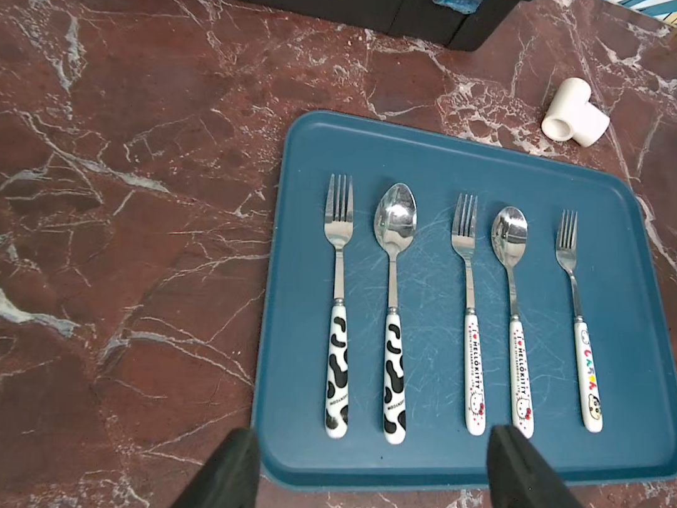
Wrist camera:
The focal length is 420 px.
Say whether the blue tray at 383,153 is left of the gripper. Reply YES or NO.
NO.

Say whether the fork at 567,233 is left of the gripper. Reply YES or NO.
NO.

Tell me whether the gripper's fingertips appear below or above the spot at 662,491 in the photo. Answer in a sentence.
The gripper's fingertips appear above the spot at 662,491 in the photo.

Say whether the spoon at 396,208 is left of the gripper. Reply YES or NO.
NO.

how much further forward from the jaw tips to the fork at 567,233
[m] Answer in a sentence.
Counting only the direction the gripper points, the fork at 567,233 is ahead of the jaw tips by 0.296 meters.

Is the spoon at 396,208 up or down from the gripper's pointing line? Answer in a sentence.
In gripper coordinates, the vertical direction toward the spoon at 396,208 is down.

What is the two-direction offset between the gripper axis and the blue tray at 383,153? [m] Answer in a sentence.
To line the gripper up with the blue tray at 383,153 in its own frame, it should move 0.010 meters right and 0.046 meters down.

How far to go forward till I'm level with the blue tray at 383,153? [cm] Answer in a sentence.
Along the tool axis, the blue tray at 383,153 sits beyond the tool tip by 30.2 centimeters.

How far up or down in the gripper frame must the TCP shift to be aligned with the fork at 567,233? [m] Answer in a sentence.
The up/down move of the end effector in its own frame that lines it up with the fork at 567,233 is 0.123 meters down.

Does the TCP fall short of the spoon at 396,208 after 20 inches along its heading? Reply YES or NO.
NO.

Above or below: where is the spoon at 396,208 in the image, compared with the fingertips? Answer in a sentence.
In the image, the spoon at 396,208 is above the fingertips.

